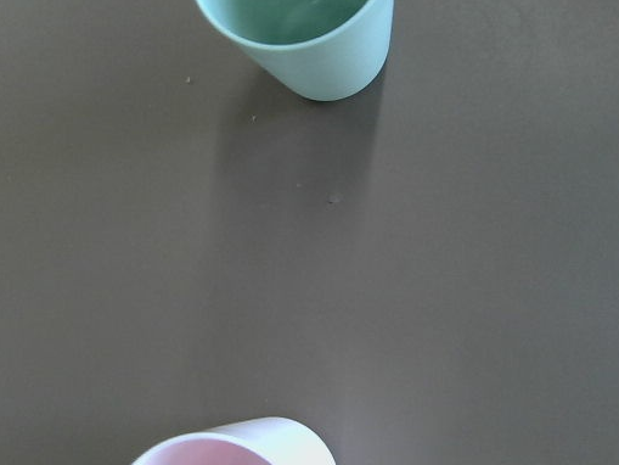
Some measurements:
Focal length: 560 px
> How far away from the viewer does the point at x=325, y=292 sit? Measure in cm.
26.1
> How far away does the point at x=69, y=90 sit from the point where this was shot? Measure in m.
0.305
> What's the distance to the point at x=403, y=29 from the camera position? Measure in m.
0.268
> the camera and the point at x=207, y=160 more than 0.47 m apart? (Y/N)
N.
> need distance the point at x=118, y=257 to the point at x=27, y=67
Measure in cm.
12.4
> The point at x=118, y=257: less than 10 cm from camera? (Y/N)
N.
